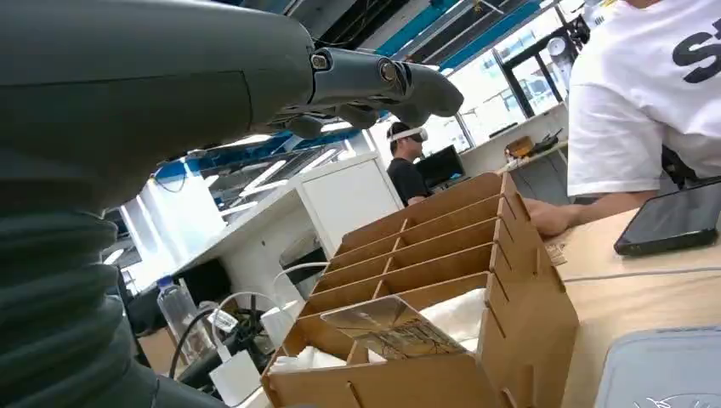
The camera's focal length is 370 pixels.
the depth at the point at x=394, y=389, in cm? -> 21.1 cm.
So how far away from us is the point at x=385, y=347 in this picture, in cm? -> 19.7 cm.
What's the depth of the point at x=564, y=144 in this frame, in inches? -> 83.4 in.
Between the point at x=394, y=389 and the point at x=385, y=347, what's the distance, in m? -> 0.034 m.
